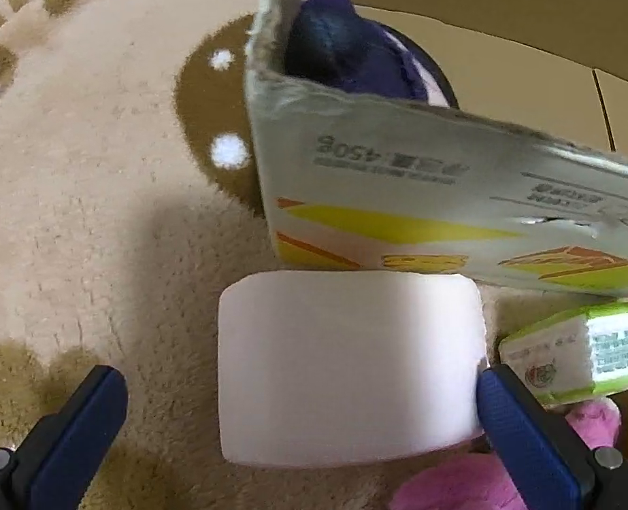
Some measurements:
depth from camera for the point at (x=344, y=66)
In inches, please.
2.8
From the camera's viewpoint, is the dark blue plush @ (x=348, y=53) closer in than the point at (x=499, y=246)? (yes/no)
yes
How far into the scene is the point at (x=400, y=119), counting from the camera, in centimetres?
5.5
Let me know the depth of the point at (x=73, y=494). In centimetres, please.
6.9
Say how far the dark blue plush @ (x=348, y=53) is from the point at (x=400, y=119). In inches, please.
1.0
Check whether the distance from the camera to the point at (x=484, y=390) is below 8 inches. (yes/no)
yes
